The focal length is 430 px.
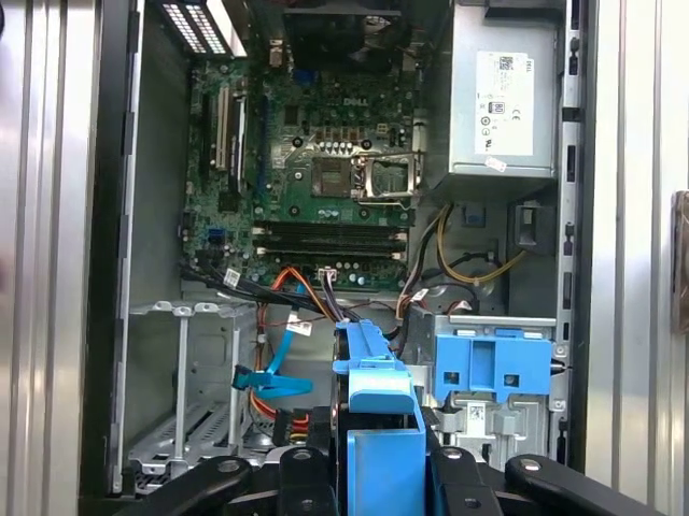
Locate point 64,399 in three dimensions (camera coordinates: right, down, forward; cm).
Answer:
(-31.5, 15.5, 48.0)

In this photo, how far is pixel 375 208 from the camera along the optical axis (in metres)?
0.46

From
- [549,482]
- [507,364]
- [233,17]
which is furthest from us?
[233,17]

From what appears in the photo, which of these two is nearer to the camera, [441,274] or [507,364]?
[507,364]

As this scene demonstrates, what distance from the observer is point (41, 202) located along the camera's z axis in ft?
1.59

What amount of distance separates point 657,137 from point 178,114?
526mm

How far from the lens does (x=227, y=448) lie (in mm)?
330

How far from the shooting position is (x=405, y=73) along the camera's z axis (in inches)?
17.50

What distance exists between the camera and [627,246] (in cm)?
47.2

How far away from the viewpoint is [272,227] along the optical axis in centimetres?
45.2

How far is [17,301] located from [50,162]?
16.3 centimetres

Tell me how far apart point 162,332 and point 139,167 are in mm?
169

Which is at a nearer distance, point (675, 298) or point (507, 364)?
point (507, 364)

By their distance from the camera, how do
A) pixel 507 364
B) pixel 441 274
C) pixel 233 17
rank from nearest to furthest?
1. pixel 507 364
2. pixel 233 17
3. pixel 441 274

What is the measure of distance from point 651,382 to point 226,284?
472mm

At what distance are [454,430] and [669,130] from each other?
1.406 ft

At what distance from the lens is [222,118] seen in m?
0.45

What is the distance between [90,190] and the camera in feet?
1.60

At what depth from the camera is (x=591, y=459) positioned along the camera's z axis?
0.47 m

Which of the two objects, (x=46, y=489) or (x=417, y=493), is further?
(x=46, y=489)

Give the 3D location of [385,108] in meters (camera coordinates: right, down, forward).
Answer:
(0.047, -0.167, 0.460)

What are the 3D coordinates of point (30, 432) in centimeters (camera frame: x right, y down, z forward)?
(-35.3, 19.3, 48.0)

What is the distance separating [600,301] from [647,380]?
10.3 cm
